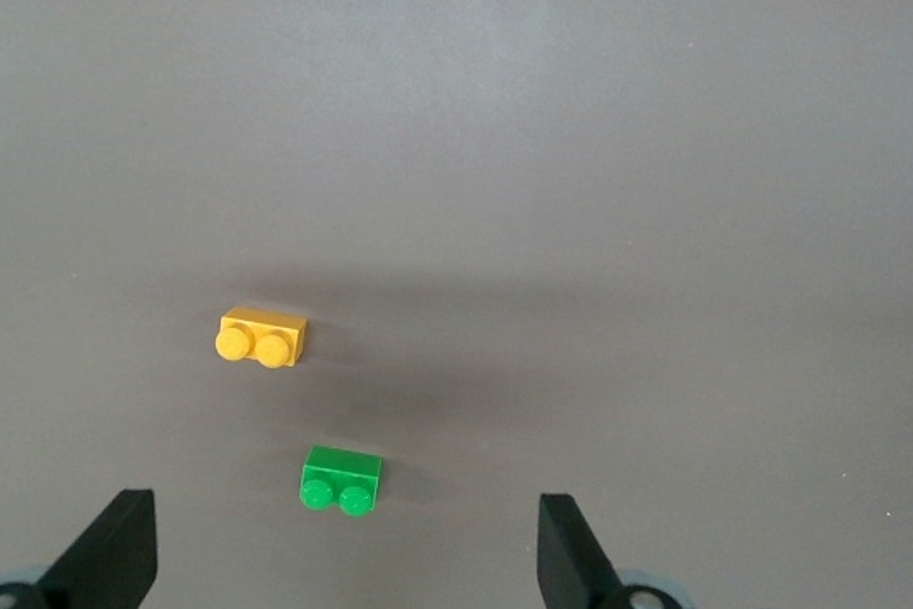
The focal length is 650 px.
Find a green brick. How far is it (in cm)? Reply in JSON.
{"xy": [340, 481], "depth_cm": 52.7}
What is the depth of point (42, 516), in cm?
59.3
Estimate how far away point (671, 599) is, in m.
0.105
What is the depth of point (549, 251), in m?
0.528
